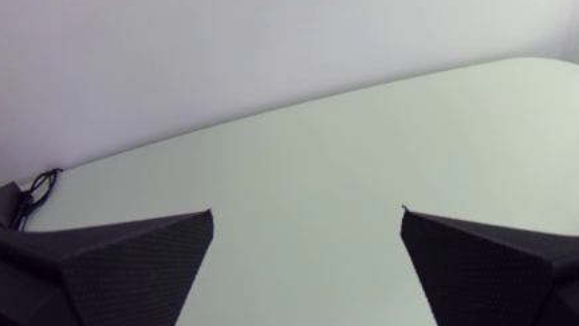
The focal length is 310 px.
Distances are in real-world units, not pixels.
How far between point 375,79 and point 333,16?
17.2 cm

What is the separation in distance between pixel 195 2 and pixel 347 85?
33.0 cm

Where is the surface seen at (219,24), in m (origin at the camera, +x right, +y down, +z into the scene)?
(-0.116, -0.220, 0.447)

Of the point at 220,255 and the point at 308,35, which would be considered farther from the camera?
the point at 308,35

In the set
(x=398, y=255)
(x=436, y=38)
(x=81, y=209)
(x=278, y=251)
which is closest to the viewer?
(x=398, y=255)

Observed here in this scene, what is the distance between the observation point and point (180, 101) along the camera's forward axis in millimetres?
525

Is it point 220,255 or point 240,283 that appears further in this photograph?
point 220,255

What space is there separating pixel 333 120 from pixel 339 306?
1.048 ft

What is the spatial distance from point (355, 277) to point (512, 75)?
593 mm

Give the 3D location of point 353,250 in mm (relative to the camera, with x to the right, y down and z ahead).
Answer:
(74, 104, 345)

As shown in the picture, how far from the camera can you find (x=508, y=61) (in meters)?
0.593

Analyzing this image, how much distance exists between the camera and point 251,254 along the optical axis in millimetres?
362

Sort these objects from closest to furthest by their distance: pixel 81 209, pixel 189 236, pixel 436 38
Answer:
pixel 189 236 < pixel 81 209 < pixel 436 38

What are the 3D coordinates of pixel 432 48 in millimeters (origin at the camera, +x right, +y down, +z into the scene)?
(303, -239, 564)

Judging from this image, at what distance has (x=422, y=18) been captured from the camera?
1.674 ft

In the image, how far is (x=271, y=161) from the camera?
47.2 centimetres

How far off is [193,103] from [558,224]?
62.9cm

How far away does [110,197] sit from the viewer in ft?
1.529

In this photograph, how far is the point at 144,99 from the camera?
50.2 centimetres

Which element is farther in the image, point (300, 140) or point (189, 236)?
point (300, 140)

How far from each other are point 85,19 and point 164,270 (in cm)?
48.9

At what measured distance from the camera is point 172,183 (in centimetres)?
47.0

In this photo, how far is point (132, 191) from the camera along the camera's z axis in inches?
18.53
